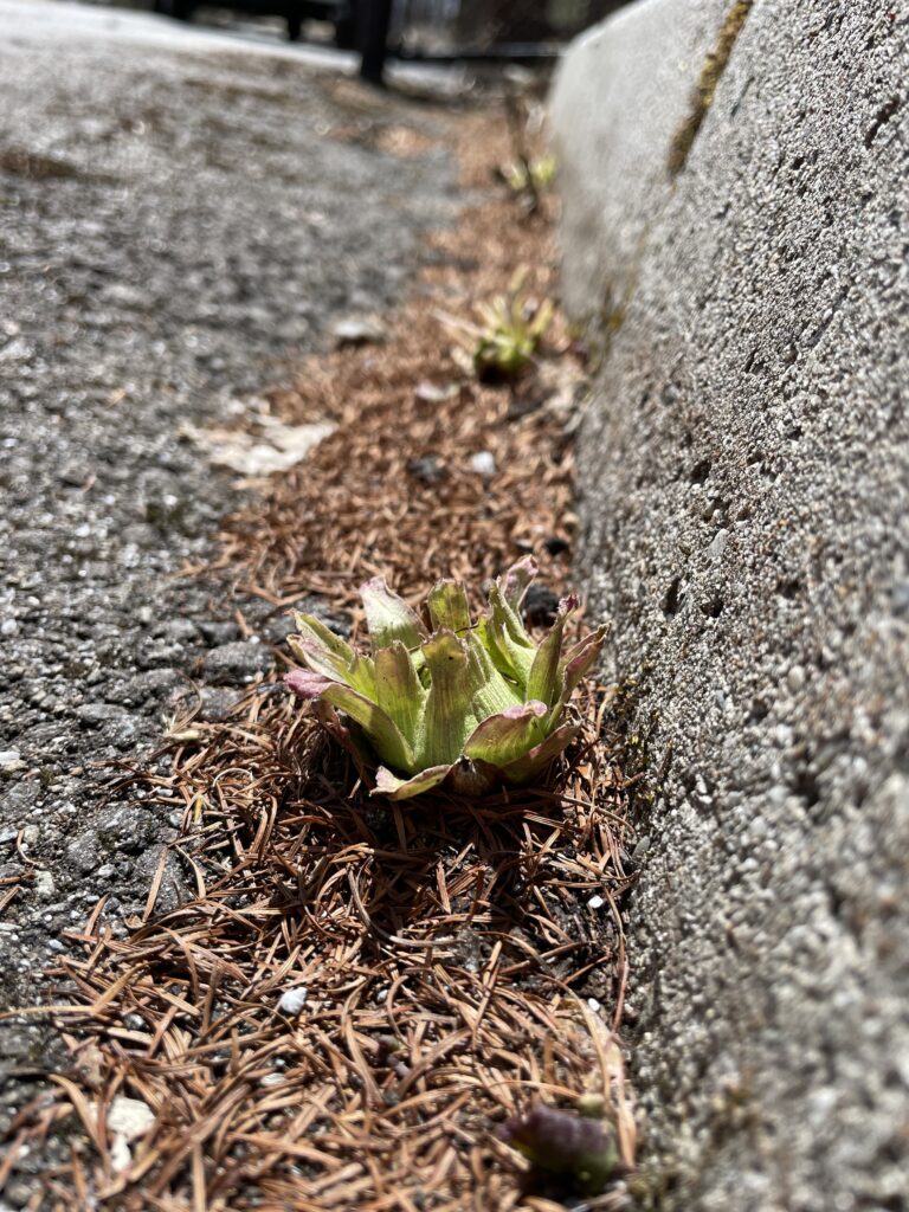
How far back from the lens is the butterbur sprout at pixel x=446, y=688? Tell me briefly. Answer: About 27.7 cm from the camera.
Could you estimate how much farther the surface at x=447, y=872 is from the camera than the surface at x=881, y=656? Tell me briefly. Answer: Depth difference is 6.8 cm.
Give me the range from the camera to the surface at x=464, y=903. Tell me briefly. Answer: That's 26.6 cm.
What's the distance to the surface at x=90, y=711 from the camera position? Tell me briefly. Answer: About 30.4 cm from the camera.
